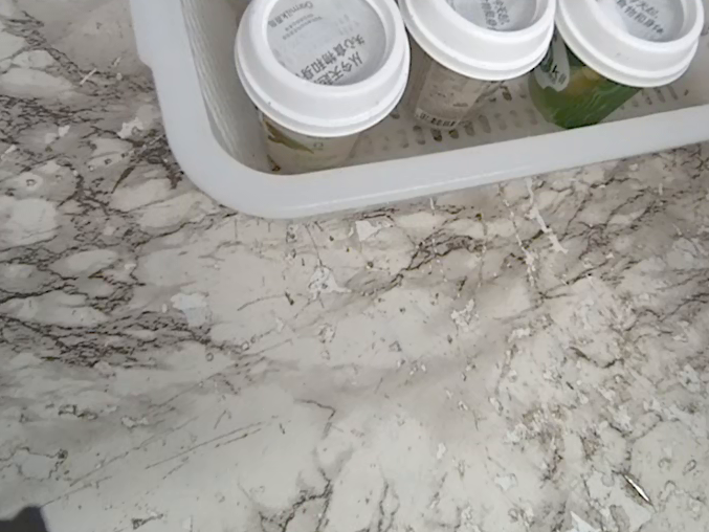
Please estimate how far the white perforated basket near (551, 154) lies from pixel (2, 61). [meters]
0.263 meters

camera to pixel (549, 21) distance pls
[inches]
10.9 inches

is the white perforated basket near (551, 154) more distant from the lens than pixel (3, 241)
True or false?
False

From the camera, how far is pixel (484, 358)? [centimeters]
33.1 centimeters

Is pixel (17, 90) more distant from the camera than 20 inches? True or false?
False

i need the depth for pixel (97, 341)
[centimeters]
30.4 centimeters

